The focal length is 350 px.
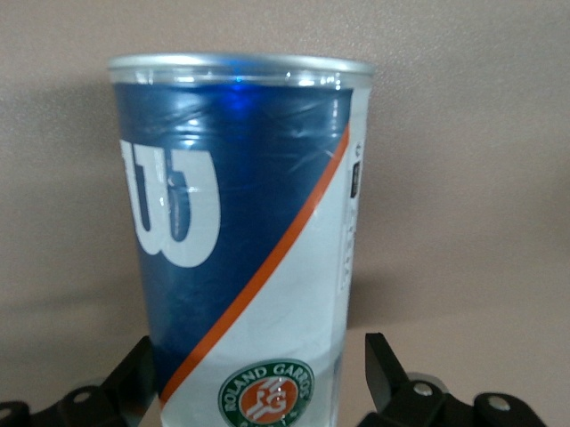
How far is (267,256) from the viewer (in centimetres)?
9.3

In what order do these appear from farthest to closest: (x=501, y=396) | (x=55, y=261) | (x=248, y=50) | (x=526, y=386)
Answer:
(x=526, y=386) → (x=55, y=261) → (x=248, y=50) → (x=501, y=396)

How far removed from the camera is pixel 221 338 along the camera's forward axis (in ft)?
0.327

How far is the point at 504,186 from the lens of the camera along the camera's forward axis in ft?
0.522

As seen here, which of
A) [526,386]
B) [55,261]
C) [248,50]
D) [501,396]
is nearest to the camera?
[501,396]

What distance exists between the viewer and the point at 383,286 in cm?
17.5

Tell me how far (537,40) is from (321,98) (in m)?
0.113

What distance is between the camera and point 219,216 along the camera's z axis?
8.9cm

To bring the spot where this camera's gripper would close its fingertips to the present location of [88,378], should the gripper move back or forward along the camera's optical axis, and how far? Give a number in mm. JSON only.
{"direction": "forward", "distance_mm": 25}

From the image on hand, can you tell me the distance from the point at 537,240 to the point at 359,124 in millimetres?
129

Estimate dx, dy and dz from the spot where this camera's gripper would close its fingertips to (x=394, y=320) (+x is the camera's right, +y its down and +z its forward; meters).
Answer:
(0.068, -0.003, 0.019)

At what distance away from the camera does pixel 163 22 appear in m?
0.131

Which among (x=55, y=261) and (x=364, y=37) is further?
(x=55, y=261)

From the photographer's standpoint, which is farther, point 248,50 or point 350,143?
point 248,50

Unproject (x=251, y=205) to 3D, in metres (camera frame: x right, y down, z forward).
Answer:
(-0.009, -0.002, 0.088)

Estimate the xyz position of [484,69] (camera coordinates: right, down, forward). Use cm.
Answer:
(8.2, -6.0, 14.1)

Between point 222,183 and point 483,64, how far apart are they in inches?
4.86

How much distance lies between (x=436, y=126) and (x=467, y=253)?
0.217 ft

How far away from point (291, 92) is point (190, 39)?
75 mm

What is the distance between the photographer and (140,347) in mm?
136

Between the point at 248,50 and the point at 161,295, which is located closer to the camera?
the point at 161,295

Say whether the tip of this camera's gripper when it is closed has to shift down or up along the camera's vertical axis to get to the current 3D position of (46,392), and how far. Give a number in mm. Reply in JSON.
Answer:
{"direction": "down", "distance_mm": 39}

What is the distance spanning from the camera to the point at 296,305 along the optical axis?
10.1cm

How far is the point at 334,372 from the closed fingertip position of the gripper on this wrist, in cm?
5.0

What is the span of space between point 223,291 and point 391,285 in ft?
0.354

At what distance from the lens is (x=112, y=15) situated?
129mm

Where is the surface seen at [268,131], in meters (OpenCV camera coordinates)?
(-0.004, -0.020, 0.083)
